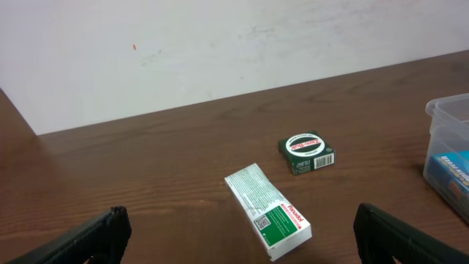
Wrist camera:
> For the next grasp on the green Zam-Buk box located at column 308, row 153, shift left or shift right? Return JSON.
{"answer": "right"}
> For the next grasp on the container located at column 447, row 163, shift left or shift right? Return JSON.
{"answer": "right"}
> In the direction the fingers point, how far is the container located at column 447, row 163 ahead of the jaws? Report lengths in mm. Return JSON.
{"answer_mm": 137}
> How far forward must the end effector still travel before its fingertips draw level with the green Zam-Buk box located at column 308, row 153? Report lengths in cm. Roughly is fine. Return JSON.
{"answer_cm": 22}
